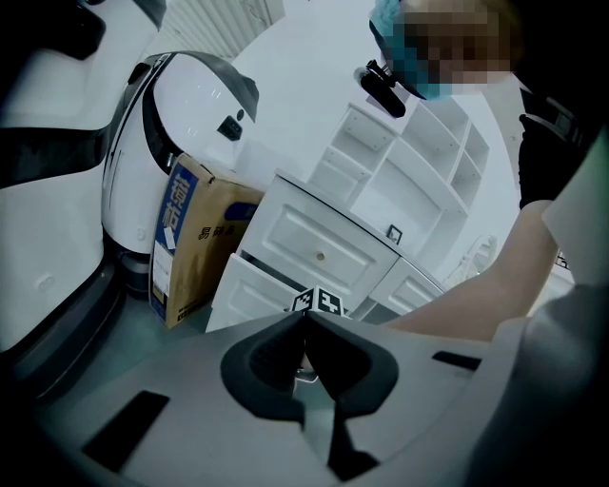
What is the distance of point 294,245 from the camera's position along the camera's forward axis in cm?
37.3

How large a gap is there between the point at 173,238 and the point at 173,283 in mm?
168

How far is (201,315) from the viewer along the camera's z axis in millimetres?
612

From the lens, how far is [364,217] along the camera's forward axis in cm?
96.8

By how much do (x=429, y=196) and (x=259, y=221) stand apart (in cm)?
123.0

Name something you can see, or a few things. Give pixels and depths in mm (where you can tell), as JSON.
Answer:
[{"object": "white rounded machine", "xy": [181, 125]}, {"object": "cardboard box", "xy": [189, 238], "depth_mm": 332}]

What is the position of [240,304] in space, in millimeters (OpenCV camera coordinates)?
(-213, 211, 429)

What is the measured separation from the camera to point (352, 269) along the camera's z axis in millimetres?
380

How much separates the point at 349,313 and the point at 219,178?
53.1cm

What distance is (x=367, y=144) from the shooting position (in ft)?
2.653

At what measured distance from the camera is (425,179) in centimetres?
73.9

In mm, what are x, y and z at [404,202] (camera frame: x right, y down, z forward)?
(744, -292, 923)

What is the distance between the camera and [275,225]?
36.5 cm

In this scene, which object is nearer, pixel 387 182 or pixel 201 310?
pixel 201 310

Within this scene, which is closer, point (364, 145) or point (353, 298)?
point (353, 298)

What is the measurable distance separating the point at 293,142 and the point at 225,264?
2.928 feet

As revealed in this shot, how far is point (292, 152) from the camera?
0.900 m

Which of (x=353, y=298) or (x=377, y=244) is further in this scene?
(x=353, y=298)
